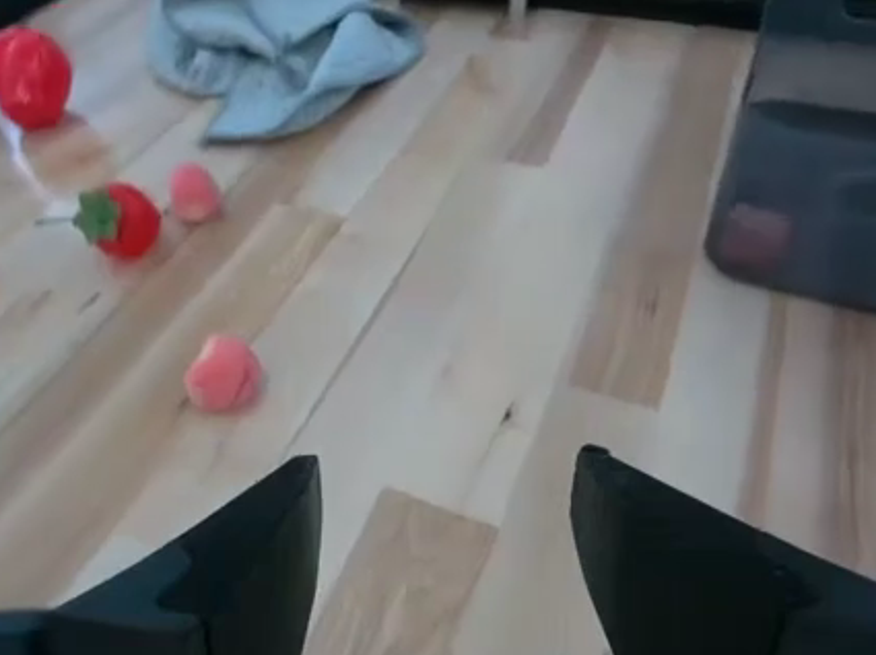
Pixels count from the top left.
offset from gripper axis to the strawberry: left: 14.0 cm / up: 1.0 cm
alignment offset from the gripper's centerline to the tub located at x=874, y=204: right: 18.7 cm / up: 2.6 cm
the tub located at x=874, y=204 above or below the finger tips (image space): above
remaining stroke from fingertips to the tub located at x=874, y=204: 17.5 cm
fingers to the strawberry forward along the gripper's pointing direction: 24.5 cm
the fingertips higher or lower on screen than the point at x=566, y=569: higher
